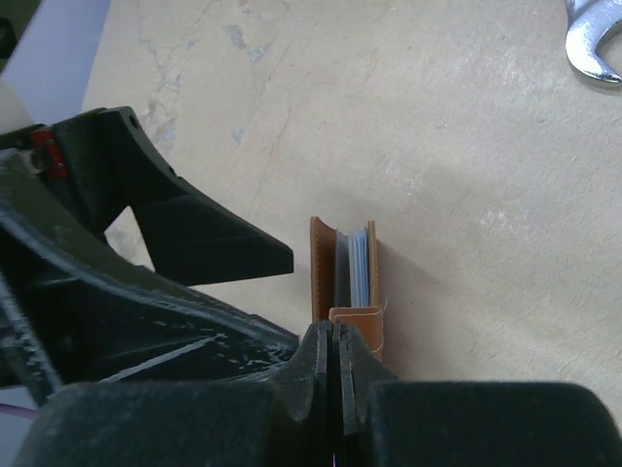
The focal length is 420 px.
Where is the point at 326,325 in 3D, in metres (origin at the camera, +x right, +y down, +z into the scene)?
(0.005, 0.029, 0.134)

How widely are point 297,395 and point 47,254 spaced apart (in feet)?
0.290

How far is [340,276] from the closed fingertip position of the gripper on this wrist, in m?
0.111

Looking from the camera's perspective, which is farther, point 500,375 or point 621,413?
point 500,375

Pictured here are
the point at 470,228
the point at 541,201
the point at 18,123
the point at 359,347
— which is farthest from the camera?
the point at 470,228

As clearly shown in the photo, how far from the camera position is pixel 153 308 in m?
0.148

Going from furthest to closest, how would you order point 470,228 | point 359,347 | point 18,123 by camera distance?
1. point 470,228
2. point 18,123
3. point 359,347

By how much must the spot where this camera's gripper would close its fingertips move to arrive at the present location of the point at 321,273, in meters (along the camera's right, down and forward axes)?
(-0.003, -0.006, 0.087)

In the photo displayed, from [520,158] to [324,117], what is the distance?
0.474ft

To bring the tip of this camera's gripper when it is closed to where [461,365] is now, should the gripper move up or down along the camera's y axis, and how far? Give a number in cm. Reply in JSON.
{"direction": "down", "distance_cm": 4.5}

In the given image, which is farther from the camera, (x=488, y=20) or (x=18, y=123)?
(x=488, y=20)

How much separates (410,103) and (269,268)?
13.6 cm

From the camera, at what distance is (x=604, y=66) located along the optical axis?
7.48 inches

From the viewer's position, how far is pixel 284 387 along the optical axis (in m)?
0.083

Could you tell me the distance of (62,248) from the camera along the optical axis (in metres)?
0.127

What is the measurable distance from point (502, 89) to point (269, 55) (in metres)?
0.202

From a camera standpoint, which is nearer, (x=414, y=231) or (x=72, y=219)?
(x=72, y=219)

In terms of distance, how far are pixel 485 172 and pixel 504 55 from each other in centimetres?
6.6

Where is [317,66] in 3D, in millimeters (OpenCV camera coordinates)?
(5, -125, 319)

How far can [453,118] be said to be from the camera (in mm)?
245

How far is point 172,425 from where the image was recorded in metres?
0.033

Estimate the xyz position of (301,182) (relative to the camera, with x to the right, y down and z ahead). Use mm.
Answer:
(-6, -38, 319)

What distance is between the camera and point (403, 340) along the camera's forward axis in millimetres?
252

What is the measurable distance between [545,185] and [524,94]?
51mm

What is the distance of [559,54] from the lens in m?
0.210

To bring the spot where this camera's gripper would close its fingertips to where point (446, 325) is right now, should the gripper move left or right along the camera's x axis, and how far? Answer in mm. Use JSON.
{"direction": "right", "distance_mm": 69}

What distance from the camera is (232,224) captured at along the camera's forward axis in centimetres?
23.0
